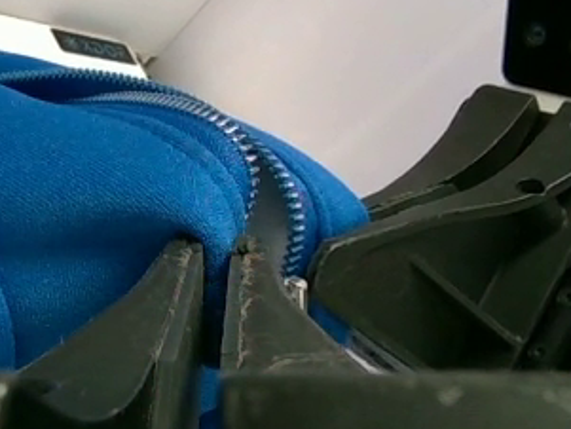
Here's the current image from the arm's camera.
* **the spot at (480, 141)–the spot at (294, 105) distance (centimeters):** 56.1
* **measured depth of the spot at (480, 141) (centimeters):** 23.7
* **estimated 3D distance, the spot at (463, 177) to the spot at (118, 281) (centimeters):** 12.4
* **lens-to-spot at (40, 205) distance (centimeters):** 13.6
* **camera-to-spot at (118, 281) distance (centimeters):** 13.9
